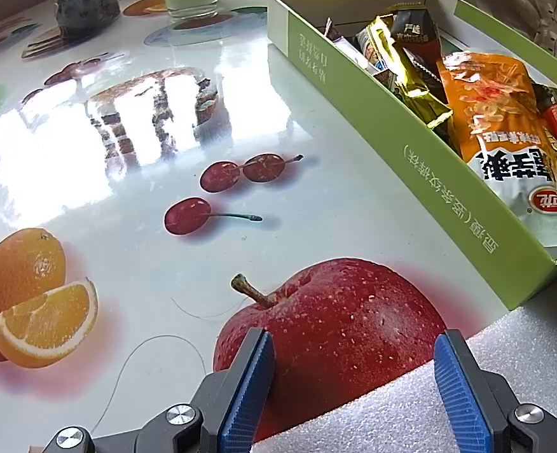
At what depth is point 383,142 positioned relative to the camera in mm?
175

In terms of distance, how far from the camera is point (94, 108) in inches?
8.81

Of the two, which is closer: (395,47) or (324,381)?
(324,381)

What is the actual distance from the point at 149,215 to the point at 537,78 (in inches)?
10.03

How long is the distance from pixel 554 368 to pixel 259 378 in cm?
10.4

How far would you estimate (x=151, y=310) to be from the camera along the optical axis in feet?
0.45

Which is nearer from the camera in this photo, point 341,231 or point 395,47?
point 341,231

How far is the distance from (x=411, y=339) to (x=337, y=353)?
0.03m

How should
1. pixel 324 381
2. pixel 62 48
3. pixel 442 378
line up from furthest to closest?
pixel 62 48 → pixel 324 381 → pixel 442 378

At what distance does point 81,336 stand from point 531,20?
725mm

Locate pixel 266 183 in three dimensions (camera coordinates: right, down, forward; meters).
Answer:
(-0.005, -0.019, 0.174)

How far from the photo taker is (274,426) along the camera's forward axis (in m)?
0.11

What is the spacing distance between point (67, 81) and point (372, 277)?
0.26 metres

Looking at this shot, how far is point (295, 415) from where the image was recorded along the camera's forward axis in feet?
0.37

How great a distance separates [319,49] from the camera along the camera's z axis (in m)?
0.20

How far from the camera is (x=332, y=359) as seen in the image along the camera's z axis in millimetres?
124

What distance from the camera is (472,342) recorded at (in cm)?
11.8

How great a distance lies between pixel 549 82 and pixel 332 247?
197mm

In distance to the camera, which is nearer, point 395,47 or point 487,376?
point 487,376

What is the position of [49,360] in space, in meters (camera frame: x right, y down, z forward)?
(-0.090, 0.049, 0.126)

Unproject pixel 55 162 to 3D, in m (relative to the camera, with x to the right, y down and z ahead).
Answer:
(-0.127, -0.036, 0.193)

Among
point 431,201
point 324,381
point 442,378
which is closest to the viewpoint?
point 442,378

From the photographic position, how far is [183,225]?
0.16 meters
